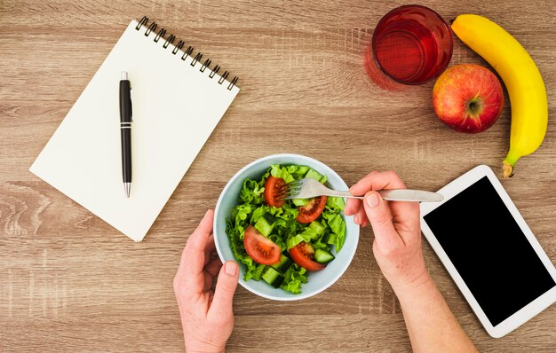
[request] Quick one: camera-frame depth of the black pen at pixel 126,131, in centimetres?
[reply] 78.9 cm
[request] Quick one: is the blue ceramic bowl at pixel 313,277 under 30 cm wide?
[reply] yes
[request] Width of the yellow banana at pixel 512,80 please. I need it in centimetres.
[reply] 3.9 cm
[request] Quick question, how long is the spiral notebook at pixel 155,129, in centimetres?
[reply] 20.9 cm
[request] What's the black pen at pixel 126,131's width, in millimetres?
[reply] 10 mm
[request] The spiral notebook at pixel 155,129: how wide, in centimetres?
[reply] 14.1 cm
